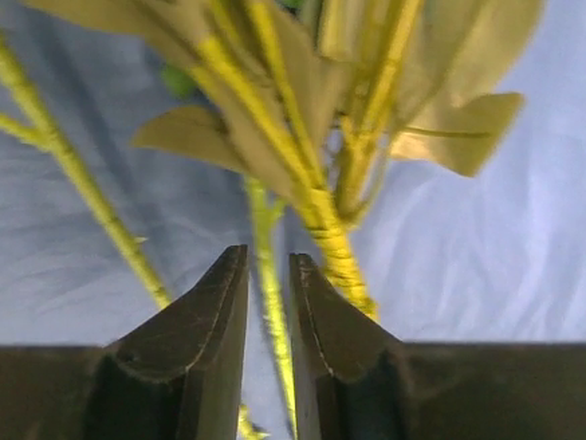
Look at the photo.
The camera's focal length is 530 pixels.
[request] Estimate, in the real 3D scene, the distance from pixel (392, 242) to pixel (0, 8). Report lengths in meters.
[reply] ~0.137 meters.
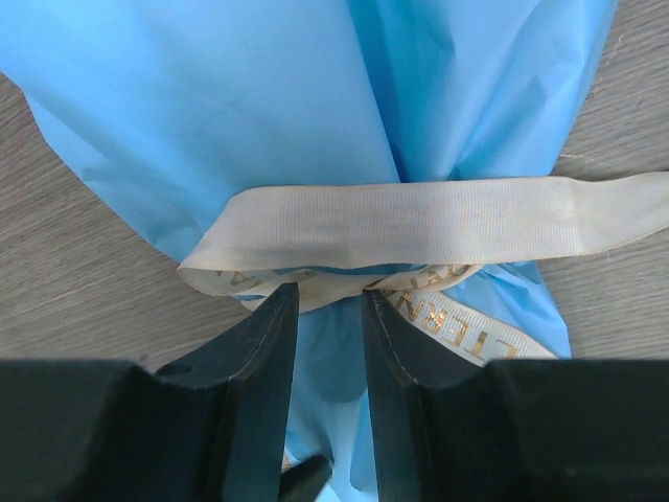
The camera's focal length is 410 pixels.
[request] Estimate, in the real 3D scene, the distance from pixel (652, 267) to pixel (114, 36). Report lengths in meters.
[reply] ~0.198 meters.
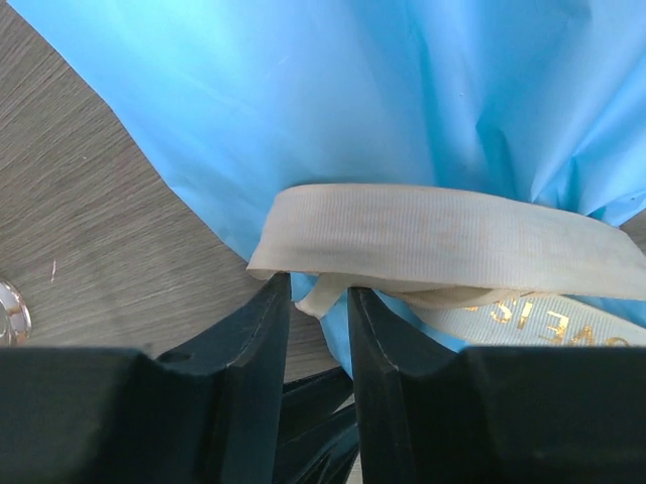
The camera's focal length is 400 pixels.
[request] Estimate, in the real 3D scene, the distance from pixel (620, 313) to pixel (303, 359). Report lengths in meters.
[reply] ~0.155 meters.
